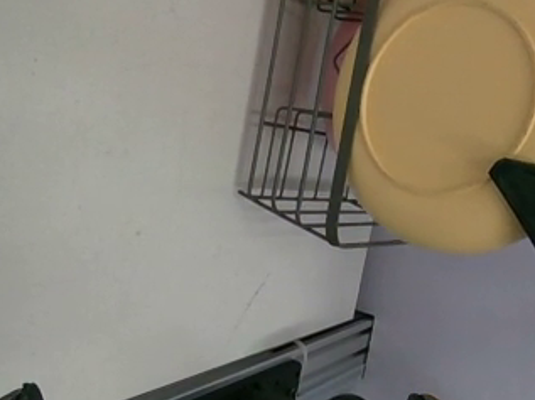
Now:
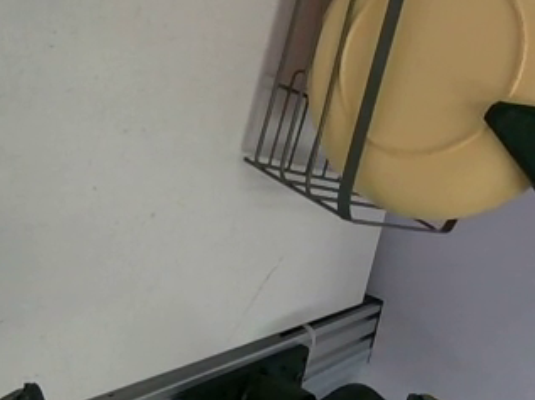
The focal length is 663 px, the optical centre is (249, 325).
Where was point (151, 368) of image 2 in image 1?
[143, 384]
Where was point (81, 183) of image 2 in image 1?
[67, 203]
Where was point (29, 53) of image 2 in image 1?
[12, 80]
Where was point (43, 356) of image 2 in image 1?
[35, 372]
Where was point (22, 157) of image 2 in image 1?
[8, 179]
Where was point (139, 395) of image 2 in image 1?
out of view
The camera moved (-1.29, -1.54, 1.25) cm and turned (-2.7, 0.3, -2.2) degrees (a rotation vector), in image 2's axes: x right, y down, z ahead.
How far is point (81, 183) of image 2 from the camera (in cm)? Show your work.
Match in image 1: (67, 203)
Lens distortion: small
With the camera's turn undone = (67, 203) rotated by (2.7, -0.3, 2.2) degrees = (67, 163)
Shift in y = 163 - 183 = -20 px
Pixels from centre = 163 - 325 = -162 px
Depth = (focal length * move down - pixels from centre * move ahead) / shift = (663 * (-1.54) - (-162) * 1.25) / (-20) = (-1021.02 - (-202.5)) / (-20) = -818.52 / (-20) = 40.9 cm
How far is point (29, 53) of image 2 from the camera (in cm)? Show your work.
Match in image 1: (12, 80)
Lens distortion: small
With the camera's turn undone = (12, 80) rotated by (2.7, -0.3, 2.2) degrees = (14, 34)
Shift in y = 34 - 53 = -19 px
Pixels from centre = 34 - 325 = -291 px
Depth = (focal length * move down - pixels from centre * move ahead) / shift = (663 * (-1.54) - (-291) * 1.25) / (-19) = (-1021.02 - (-363.75)) / (-19) = -657.27 / (-19) = 34.6 cm
